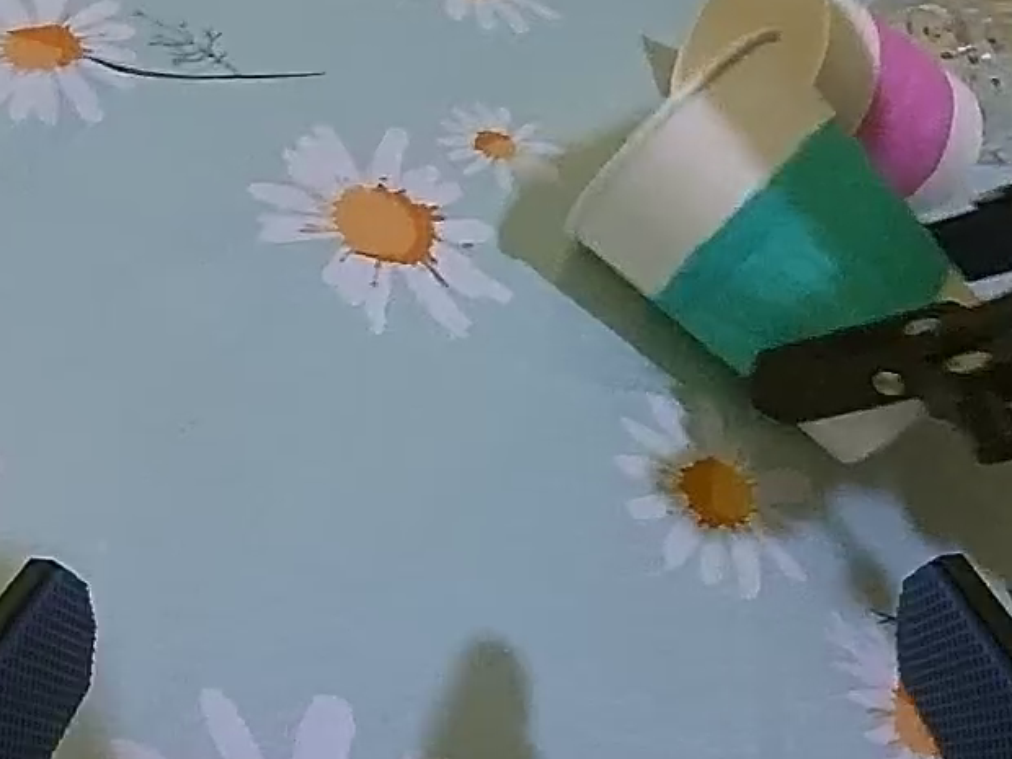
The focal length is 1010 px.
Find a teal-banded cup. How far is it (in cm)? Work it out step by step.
Position in the image: (754, 224)
Edges: (652, 301), (861, 150)
Size in the image = √((861 - 652)² + (301 - 150)²) = 258 px
Physical size ≈ 6.3 cm
Depth = focal length · physical size / size in the image = 1010 · 6.3 / 258 = 24.7 cm
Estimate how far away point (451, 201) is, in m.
0.264
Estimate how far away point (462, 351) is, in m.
0.233
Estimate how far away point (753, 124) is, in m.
0.226
